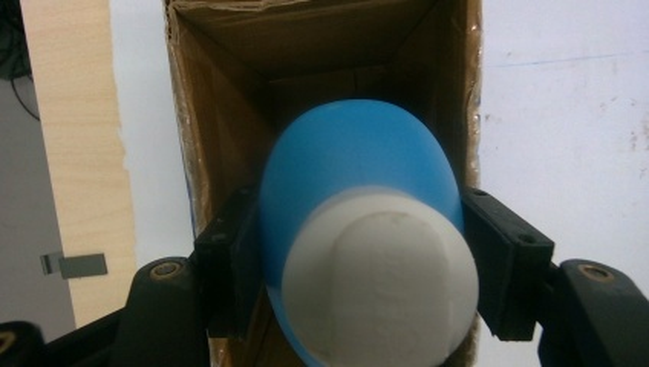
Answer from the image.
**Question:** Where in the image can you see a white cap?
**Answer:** (381, 279)

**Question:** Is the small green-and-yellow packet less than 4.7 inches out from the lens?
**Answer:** Not visible.

